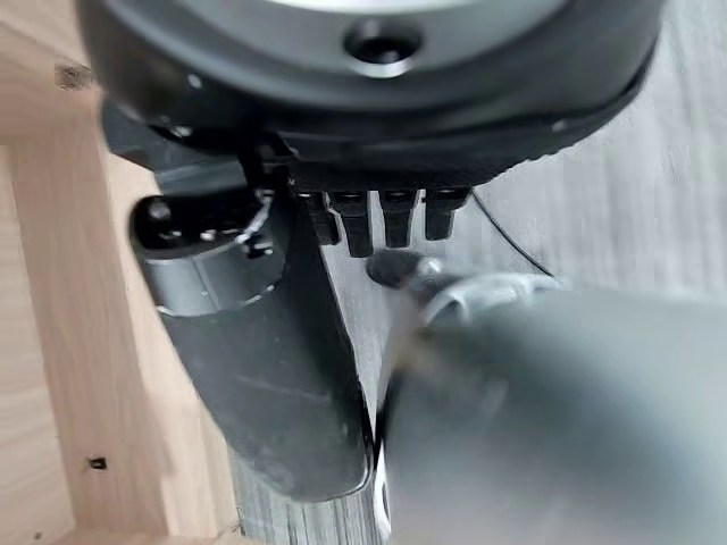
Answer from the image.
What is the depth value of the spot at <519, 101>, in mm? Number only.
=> 74
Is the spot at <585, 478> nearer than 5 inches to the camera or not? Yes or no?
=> Yes
